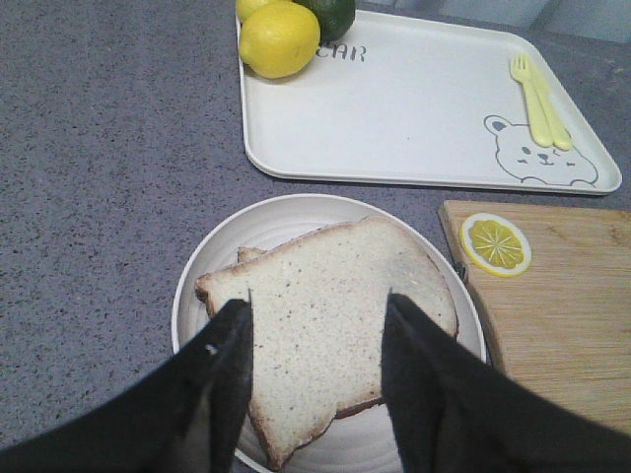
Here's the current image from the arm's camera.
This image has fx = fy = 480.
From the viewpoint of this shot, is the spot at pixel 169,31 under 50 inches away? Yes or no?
yes
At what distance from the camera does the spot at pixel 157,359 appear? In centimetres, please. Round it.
29 centimetres
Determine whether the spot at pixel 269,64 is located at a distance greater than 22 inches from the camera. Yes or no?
no
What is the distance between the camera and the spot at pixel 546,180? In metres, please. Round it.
0.47 metres
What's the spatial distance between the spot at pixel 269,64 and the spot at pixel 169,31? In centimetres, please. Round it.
12 centimetres
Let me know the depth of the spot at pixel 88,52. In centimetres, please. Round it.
44 centimetres
